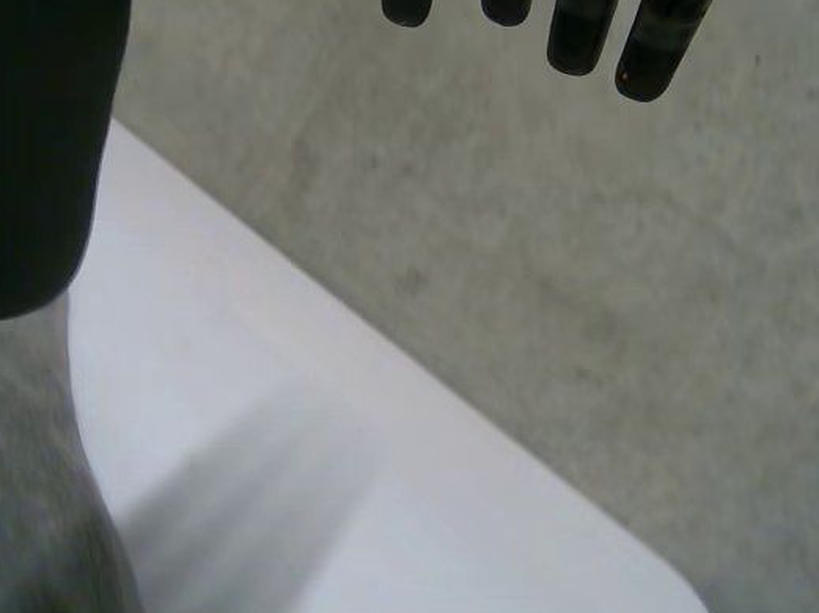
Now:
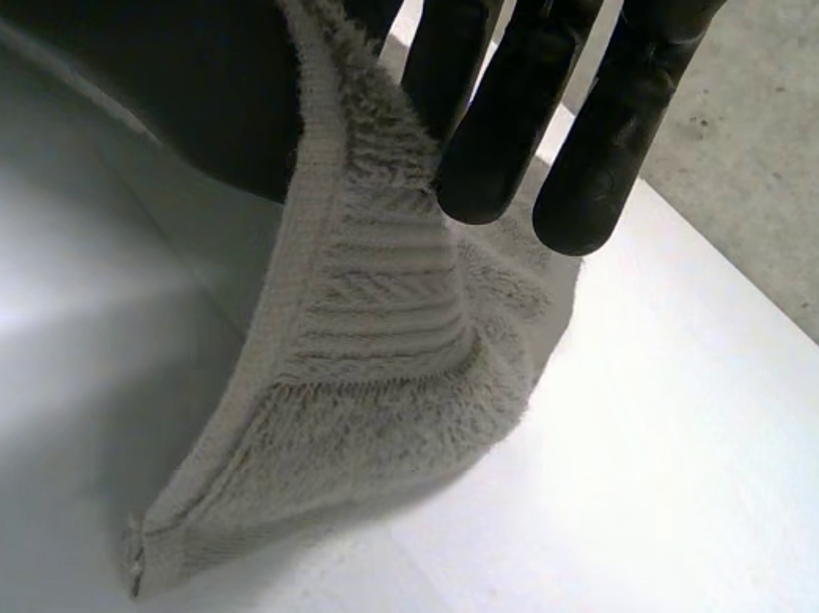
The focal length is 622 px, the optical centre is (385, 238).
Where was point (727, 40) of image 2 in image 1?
[422, 208]
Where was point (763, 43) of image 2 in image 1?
[449, 210]
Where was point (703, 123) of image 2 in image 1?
[416, 278]
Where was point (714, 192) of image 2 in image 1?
[435, 336]
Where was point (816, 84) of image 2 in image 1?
[493, 242]
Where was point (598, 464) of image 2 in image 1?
out of view
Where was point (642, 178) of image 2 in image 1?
[375, 328]
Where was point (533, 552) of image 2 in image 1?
out of view
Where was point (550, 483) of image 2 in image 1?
out of view
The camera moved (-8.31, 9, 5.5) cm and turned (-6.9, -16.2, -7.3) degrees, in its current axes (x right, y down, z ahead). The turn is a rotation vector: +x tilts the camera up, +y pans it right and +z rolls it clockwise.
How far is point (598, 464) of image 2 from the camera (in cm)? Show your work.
Match in image 1: out of view, so can't triangulate
Depth by eye ≈ 24.3 cm
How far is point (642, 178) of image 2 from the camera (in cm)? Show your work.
Match in image 1: (375, 328)
Lens distortion: small
Without the rotation = (375, 328) rotated by (6.9, 16.2, 7.3) degrees = (547, 263)
Disparity in x = 547 - 642 = -95 px
Pixels from centre = 547 - 385 = 162 px
Depth = (focal length * move right - pixels from centre * move ahead) / disparity = (622 * (-8.31) - 162 * 5.5) / (-95) = (-5168.82 - 891) / (-95) = -6059.82 / (-95) = 63.8 cm
